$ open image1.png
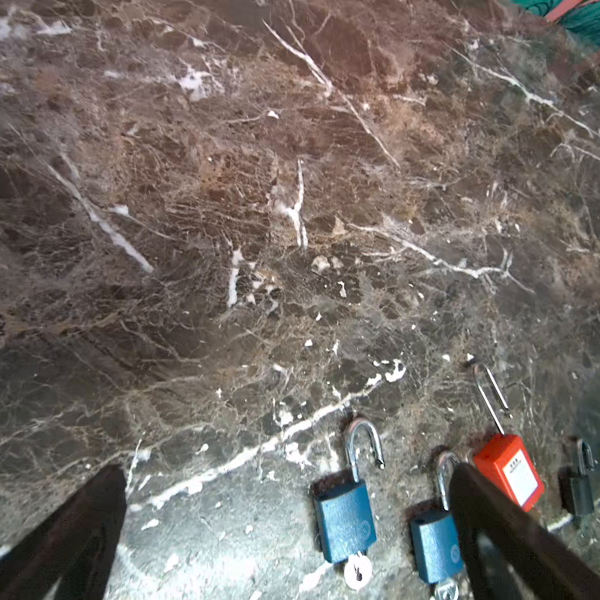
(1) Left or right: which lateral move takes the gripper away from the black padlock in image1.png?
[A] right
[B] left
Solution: [B] left
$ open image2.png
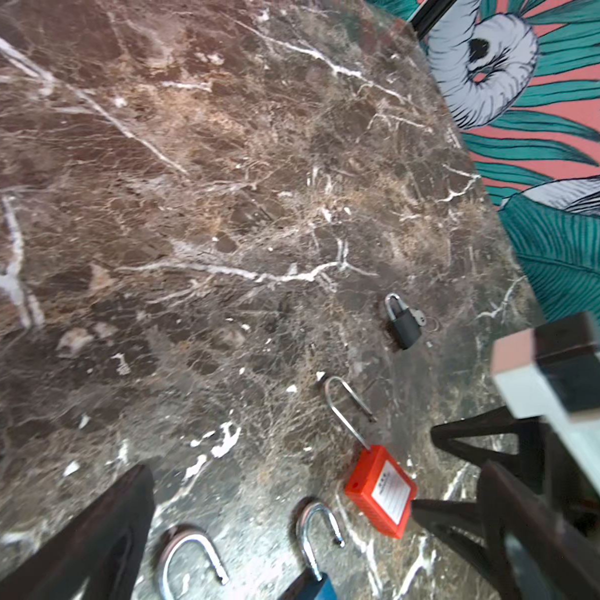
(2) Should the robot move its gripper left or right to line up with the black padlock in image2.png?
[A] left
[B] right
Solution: [B] right
